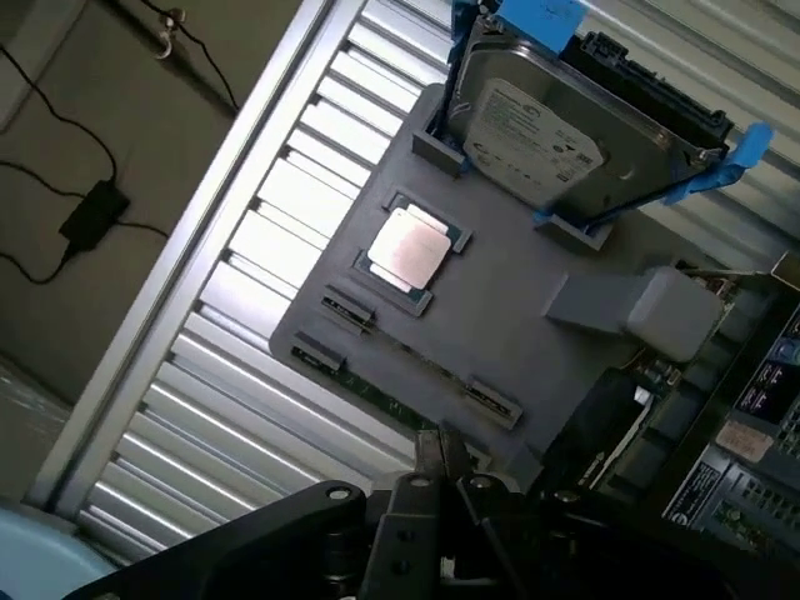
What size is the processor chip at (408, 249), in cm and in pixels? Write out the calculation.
True span ~ 4.9 cm
Endpoints: (388, 281), (430, 215)
Apparent span = sqrt((430 - 388)**2 + (281 - 215)**2) = 78 px
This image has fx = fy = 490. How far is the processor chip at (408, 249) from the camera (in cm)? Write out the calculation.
Distance from the camera = focal length * true span / apparent span = 490 * 4.9 / 78 = 30.8 cm
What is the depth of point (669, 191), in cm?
20.2
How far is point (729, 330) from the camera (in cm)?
32.5
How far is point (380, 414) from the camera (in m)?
0.328
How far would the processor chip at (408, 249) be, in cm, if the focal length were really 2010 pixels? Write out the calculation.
Distance from the camera = focal length * true span / apparent span = 2010 * 4.9 / 78 = 126.3 cm
